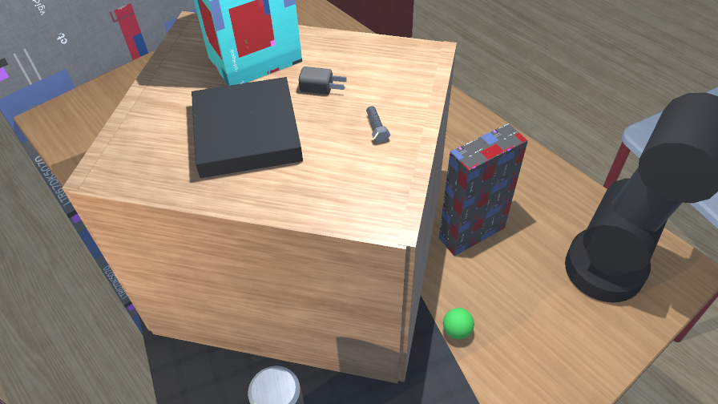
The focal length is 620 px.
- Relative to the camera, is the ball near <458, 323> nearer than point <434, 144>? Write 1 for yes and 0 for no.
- 0
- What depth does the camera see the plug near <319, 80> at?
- 66.1 cm.
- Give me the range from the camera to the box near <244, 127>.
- 61.7 cm.
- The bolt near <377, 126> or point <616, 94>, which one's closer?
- The bolt near <377, 126>.
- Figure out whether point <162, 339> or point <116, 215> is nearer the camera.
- Point <116, 215>.
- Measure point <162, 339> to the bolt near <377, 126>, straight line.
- 42.4 cm.
